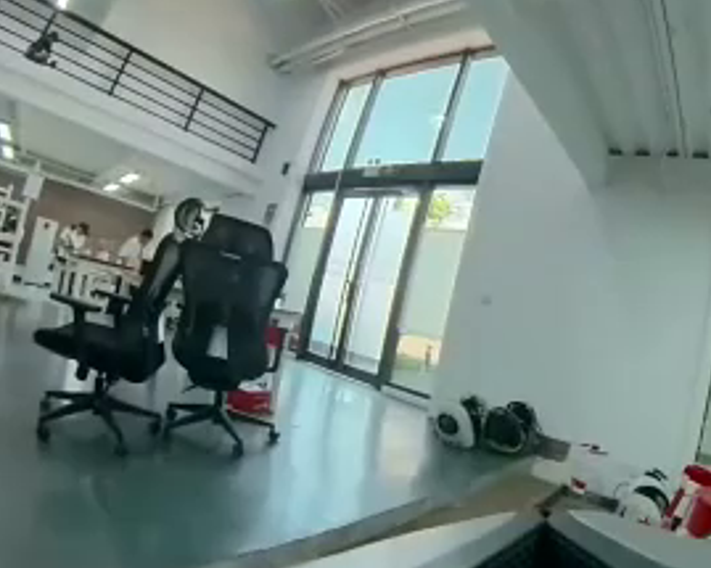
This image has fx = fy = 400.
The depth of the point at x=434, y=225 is 448.5cm.
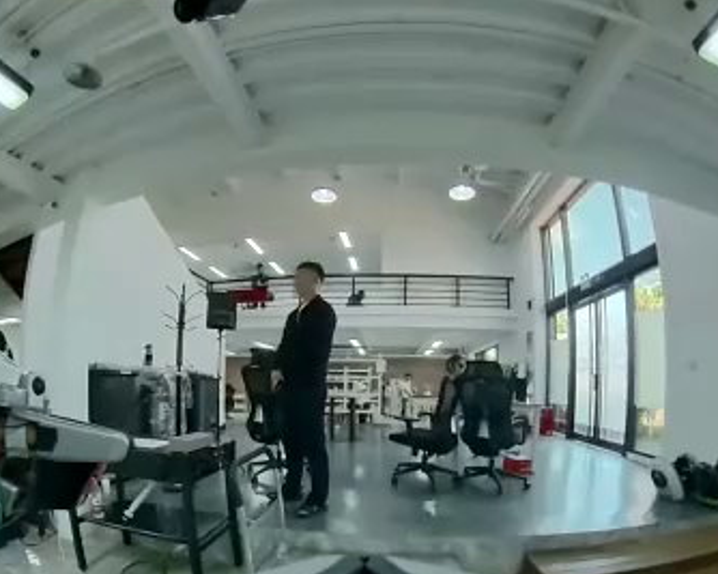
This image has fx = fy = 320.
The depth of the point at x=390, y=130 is 203.1cm.
